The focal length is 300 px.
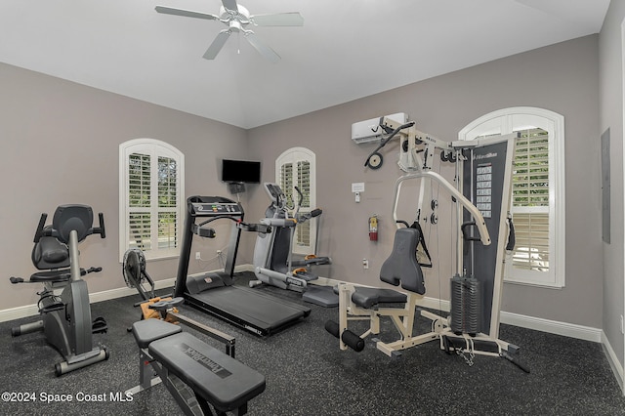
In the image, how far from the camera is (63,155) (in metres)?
3.96

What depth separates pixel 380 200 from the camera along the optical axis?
174 inches

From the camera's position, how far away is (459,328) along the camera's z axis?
2.64 m

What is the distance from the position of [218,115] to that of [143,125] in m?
1.36

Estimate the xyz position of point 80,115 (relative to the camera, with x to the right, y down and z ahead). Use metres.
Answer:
(-3.21, -1.28, 4.10)

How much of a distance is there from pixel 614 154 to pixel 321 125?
12.1ft

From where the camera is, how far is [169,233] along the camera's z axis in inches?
198

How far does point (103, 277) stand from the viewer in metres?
4.27

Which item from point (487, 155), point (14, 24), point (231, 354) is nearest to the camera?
point (231, 354)

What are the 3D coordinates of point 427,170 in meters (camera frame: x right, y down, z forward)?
(1.02, -0.34, 2.64)

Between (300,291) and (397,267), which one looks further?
(300,291)

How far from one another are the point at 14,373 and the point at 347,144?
4496mm

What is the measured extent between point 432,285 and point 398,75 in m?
2.88

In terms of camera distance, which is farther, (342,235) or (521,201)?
(342,235)

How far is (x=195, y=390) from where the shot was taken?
132 centimetres

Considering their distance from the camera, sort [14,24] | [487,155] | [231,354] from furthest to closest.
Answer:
1. [14,24]
2. [487,155]
3. [231,354]

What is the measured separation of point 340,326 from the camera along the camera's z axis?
2764mm

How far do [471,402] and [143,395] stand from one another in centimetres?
231

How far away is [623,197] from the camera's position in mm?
2182

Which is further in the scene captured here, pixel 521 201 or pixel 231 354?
pixel 521 201

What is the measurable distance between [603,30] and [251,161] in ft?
17.0

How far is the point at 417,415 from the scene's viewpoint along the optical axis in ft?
6.25

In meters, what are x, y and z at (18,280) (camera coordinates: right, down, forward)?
(-3.02, 0.75, 3.04)
